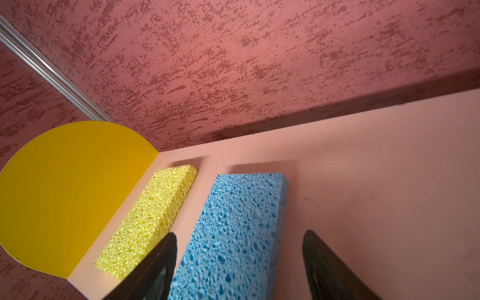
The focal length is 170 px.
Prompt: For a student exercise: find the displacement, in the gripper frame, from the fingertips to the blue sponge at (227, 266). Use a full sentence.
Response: From the current fingertip position, the blue sponge at (227, 266) is reached by moving 5mm left, 32mm down and 6mm forward.

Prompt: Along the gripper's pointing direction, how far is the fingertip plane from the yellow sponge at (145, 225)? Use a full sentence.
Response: The yellow sponge at (145, 225) lies ahead of the gripper tips, along the gripper axis, by 65mm.

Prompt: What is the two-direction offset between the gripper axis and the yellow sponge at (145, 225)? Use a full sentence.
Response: To center the yellow sponge at (145, 225) on the tool axis, the gripper moves 96mm left and 65mm down.

